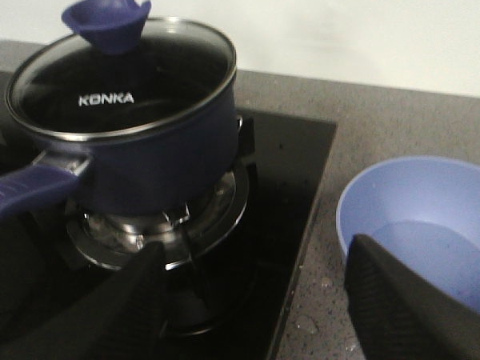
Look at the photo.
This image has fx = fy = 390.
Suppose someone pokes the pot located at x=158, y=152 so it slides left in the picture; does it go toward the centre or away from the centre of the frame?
away from the centre

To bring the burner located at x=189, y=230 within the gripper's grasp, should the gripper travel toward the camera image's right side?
no

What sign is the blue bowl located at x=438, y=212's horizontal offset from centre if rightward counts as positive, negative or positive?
positive

